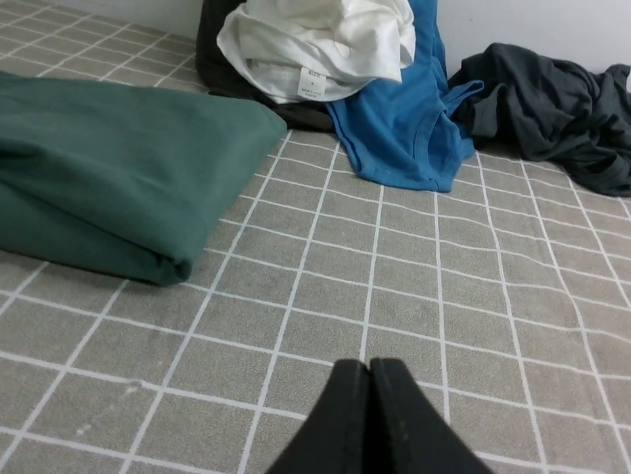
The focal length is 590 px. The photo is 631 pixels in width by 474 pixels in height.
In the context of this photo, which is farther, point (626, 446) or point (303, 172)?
point (303, 172)

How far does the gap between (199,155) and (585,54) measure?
504 mm

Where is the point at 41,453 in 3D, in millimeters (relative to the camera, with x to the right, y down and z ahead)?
(-119, 94, 266)

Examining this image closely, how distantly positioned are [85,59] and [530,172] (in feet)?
1.55

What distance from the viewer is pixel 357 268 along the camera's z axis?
0.41m

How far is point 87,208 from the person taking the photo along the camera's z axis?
1.137 feet

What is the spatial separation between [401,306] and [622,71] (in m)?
0.46

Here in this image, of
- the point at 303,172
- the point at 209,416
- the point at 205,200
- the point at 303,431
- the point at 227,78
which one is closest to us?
the point at 303,431

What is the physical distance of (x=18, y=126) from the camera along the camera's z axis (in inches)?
15.65

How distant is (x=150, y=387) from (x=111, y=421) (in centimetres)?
2.6

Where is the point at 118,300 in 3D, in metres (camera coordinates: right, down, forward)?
(-0.113, 0.037, 0.351)

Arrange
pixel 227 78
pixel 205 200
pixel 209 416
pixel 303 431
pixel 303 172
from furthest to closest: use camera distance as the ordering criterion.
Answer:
pixel 227 78 > pixel 303 172 > pixel 205 200 > pixel 209 416 > pixel 303 431

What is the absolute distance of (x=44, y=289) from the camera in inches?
13.75

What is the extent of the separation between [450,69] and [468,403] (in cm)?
49.8

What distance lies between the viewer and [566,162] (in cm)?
62.9

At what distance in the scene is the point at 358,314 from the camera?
0.37 metres

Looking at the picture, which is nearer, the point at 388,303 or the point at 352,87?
the point at 388,303

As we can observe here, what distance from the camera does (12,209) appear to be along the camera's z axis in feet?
1.16

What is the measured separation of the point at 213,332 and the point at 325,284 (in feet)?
0.28

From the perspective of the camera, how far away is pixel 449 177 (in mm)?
551

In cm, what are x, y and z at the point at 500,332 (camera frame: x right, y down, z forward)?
(11.9, 6.1, 37.8)

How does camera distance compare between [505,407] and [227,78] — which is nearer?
[505,407]

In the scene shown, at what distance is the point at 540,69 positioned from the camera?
0.60 m
